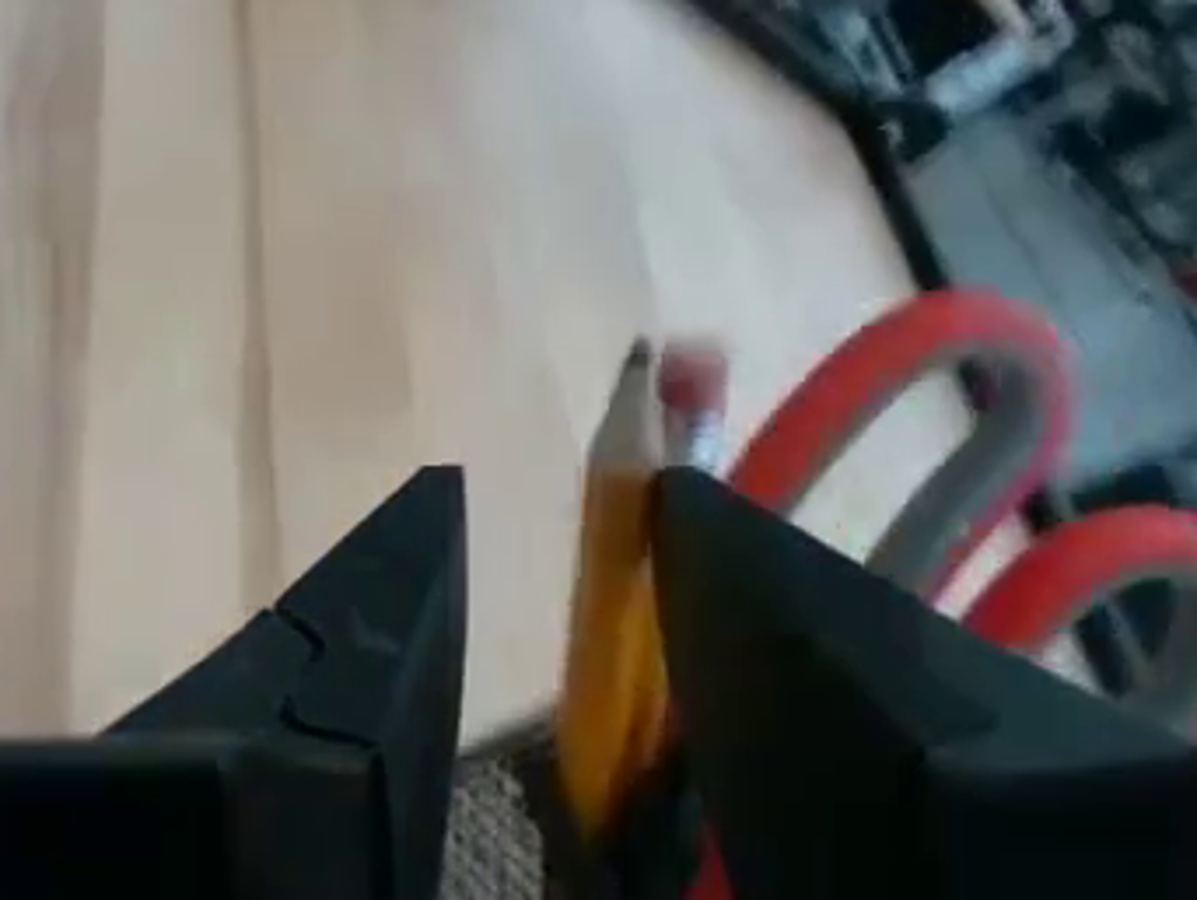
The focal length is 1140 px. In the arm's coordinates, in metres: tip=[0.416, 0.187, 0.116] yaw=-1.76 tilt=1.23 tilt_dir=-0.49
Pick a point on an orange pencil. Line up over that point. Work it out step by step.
Orange pencil: pixel (617, 607)
Where the gripper would land: (23, 843)
Gap right in the picture ≈ 0.010 m
Gap up in the picture ≈ -0.006 m (as if seen from straight overhead; perspective puts the point's pixel above the landing spot)
Picture right, in the arm's axes = (cos(yaw), sin(yaw)) = (cos(-1.76), sin(-1.76)) = (-0.188, -0.982)
Picture up, in the arm's axes = (-sin(yaw), cos(yaw)) = (0.982, -0.188)
Move = gap right · picture right + gap up · picture up = 0.010 · (-0.188, -0.982) + (-0.006) · (0.982, -0.188) = (-0.008, -0.009) m
Target = tip + move = (0.416, 0.187) + (-0.008, -0.009) = (0.408, 0.178) m
Length of the move = √((-0.008)² + (-0.009)²) = 0.012 m
Lined up already (within 0.02 m)? 0.012 < 0.02, so yes
